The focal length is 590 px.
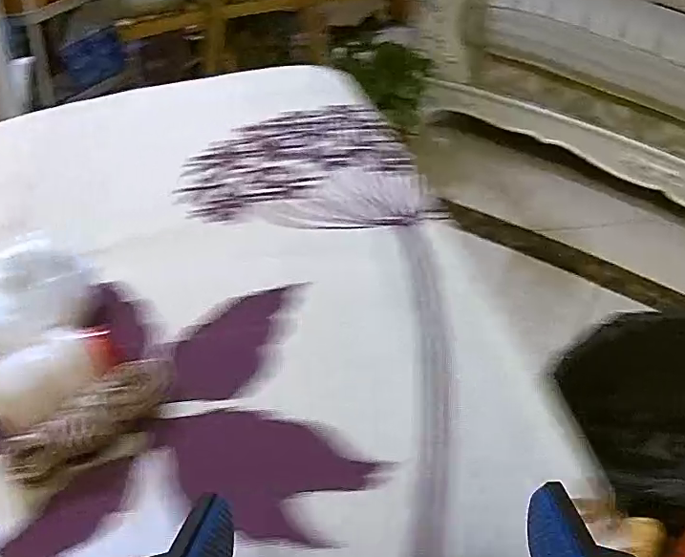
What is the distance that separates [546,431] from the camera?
15.9 cm

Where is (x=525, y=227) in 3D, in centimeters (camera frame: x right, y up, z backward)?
(42.4, 12.4, -132.0)

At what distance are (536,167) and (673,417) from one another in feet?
4.25

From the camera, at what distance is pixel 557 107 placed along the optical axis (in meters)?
1.39

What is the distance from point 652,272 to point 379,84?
0.77m

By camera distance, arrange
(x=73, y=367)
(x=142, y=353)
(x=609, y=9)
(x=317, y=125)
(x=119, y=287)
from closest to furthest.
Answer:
(x=73, y=367)
(x=142, y=353)
(x=119, y=287)
(x=317, y=125)
(x=609, y=9)

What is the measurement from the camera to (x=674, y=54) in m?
1.14

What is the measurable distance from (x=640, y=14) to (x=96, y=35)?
4.314 feet

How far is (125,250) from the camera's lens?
23.2 centimetres

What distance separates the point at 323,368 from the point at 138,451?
62mm

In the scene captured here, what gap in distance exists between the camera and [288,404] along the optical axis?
0.17 meters

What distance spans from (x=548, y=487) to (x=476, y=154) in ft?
5.09

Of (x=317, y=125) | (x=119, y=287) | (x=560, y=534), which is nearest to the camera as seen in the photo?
(x=560, y=534)

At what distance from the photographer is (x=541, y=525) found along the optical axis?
106 mm

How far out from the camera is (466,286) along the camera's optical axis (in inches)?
8.20

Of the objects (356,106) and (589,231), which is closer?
(356,106)

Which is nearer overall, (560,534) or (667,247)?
(560,534)

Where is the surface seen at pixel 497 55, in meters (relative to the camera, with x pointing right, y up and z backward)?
(0.388, 0.586, -1.409)

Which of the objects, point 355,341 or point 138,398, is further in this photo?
point 355,341

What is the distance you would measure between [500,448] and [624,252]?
126.6 cm

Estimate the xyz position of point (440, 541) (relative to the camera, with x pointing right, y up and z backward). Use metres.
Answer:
(0.024, -0.065, -0.135)

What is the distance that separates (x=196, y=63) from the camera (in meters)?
1.27

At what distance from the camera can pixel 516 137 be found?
5.452ft
